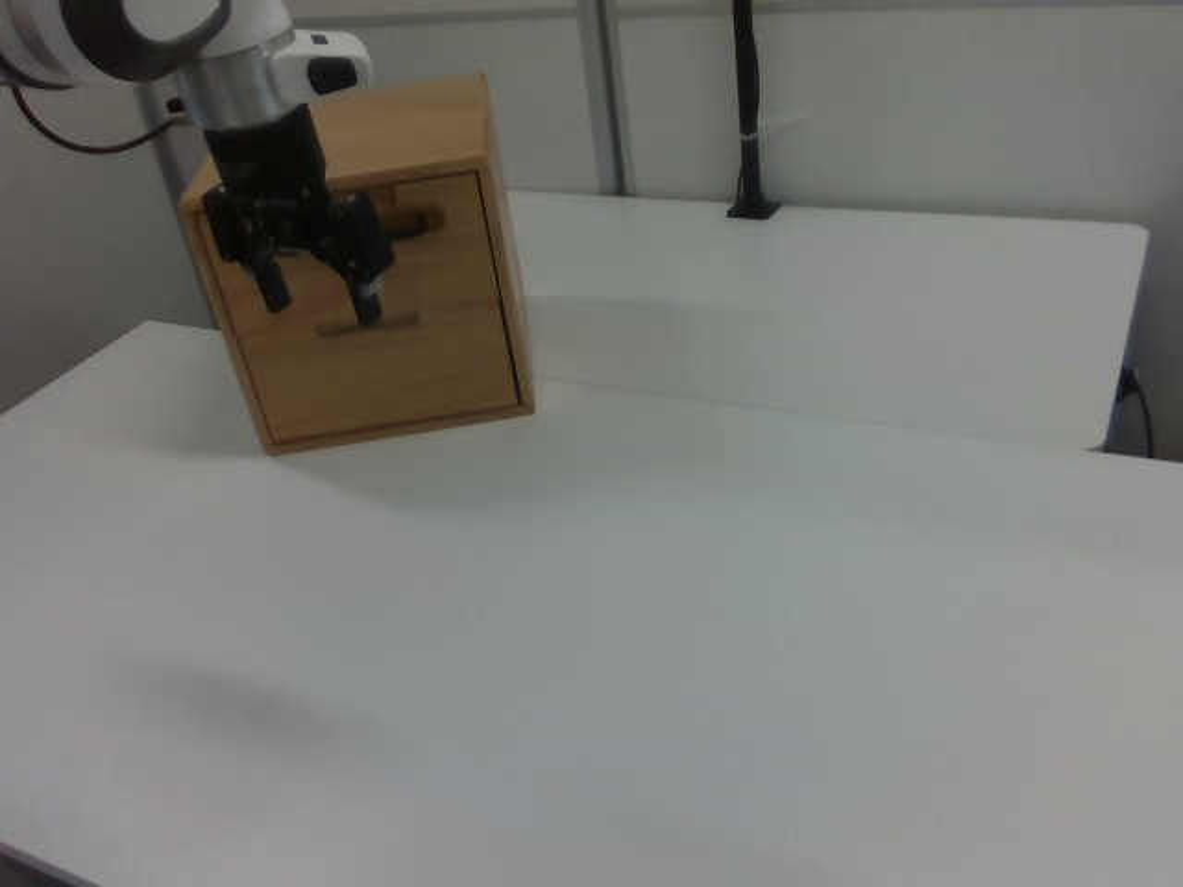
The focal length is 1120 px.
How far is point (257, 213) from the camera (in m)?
0.832
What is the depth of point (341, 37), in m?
0.783
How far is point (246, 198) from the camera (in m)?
0.789
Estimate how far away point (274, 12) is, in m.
0.736
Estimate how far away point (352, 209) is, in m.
0.792
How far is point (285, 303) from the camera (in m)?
0.905
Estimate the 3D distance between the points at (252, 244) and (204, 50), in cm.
16.5
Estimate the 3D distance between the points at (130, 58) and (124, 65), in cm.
0.6
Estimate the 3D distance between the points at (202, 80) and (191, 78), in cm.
0.8
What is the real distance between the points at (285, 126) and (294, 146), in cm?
1.5
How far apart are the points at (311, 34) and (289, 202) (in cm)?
11.7
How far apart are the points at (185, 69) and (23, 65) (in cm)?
9.9
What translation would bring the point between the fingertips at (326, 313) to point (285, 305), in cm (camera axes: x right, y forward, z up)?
-3.8, 2.1, 0.8
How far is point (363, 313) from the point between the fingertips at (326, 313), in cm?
5.2
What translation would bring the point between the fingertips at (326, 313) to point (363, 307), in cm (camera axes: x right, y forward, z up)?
3.7, -3.7, 0.0
